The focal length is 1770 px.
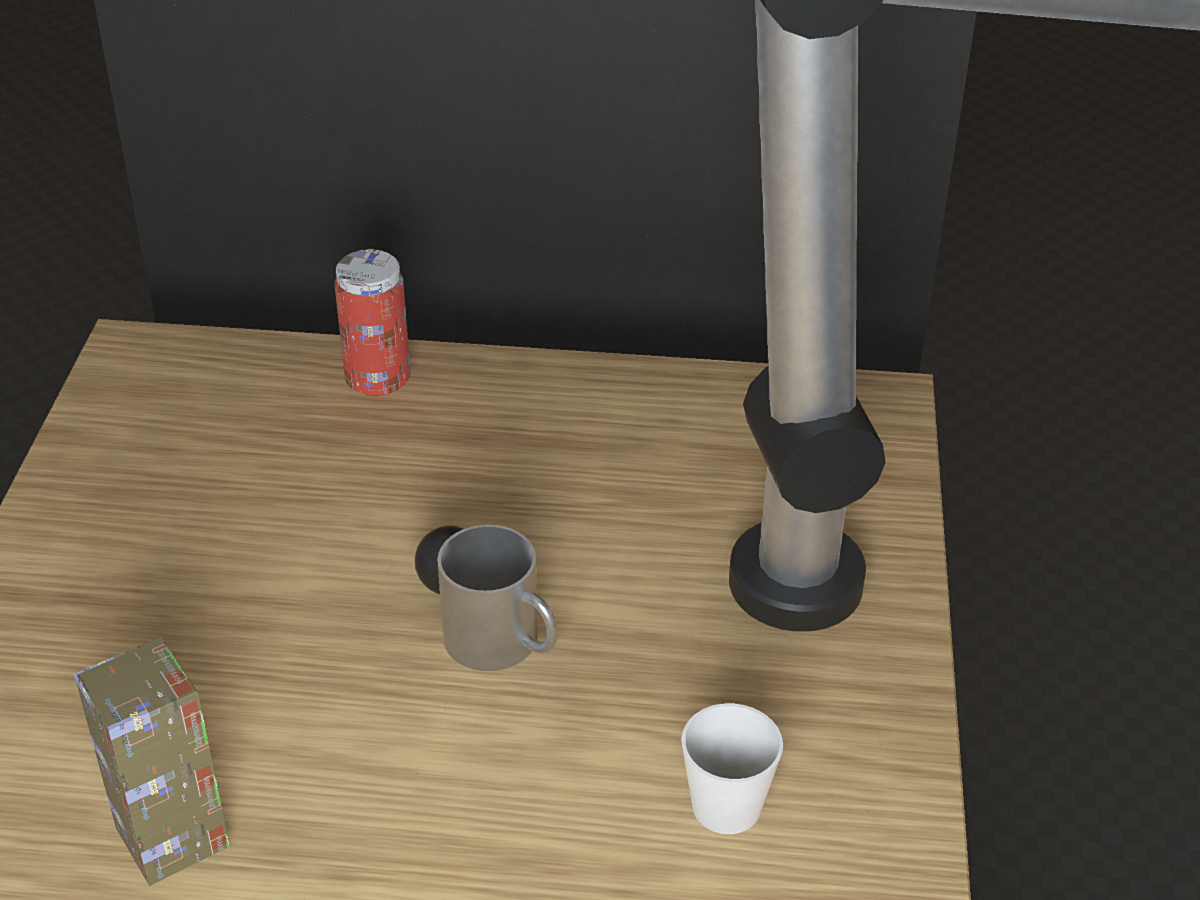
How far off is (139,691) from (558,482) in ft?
1.920

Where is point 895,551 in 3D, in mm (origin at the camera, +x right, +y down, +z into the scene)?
(291, 100, 1749)

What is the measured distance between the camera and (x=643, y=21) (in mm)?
1929

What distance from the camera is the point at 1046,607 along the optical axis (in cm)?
258.8

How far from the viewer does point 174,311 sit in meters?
2.252

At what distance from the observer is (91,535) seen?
1.756 m

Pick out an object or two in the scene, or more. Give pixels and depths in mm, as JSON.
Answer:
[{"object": "box", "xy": [154, 759], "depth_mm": 1362}, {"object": "mug", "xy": [491, 615], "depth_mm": 1577}]

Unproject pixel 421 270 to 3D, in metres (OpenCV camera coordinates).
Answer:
(-0.219, -0.220, 2.173)

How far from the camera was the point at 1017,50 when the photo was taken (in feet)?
12.723

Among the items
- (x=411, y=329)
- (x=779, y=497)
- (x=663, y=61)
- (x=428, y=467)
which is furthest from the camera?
(x=411, y=329)

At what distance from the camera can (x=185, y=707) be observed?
1350mm

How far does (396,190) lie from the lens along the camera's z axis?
6.894 ft

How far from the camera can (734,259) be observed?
2118 mm

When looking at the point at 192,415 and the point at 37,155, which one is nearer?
the point at 192,415

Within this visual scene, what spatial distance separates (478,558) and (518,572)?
0.039m

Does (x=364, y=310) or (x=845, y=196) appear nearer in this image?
(x=845, y=196)

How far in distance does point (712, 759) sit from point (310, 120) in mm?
944

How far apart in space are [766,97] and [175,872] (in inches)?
30.75
